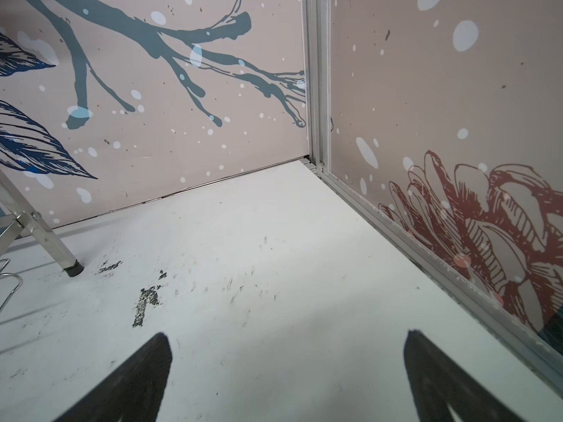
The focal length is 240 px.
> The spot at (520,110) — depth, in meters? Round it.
Its depth is about 0.19 meters.
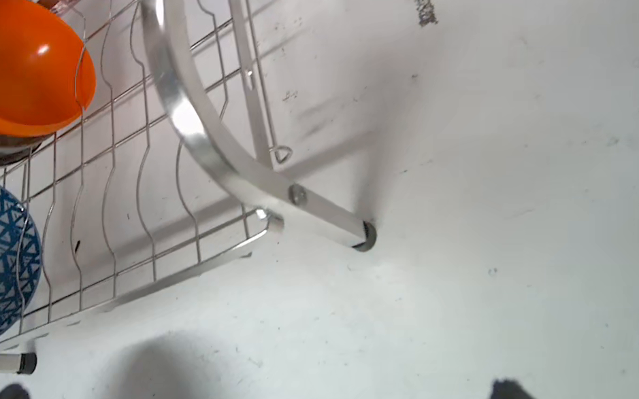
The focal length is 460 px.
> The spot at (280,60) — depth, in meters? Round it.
Its depth is about 0.32 meters.
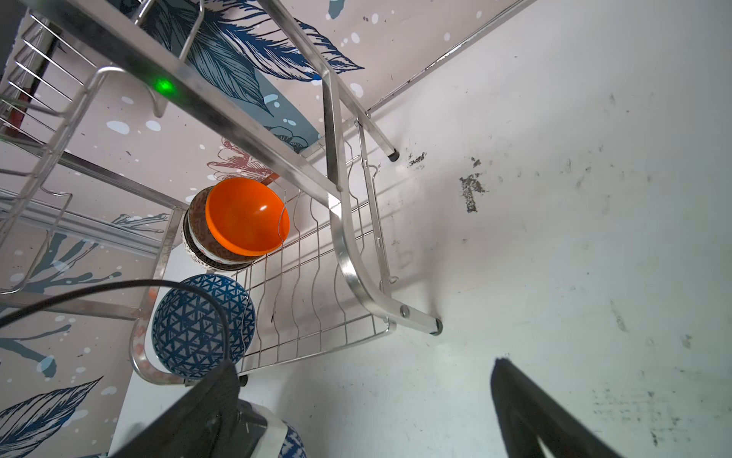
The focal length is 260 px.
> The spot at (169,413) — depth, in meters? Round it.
Its depth is about 0.07 meters.
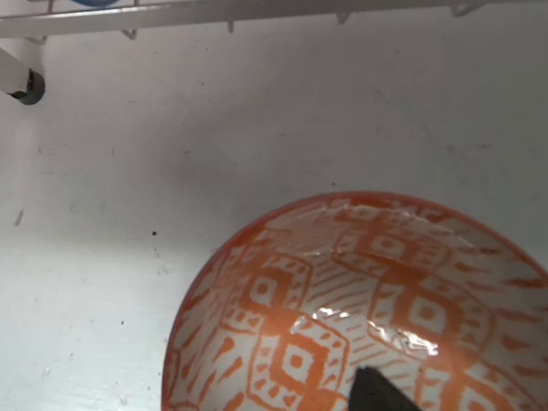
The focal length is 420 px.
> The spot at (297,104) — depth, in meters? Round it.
Its depth is about 0.19 meters.
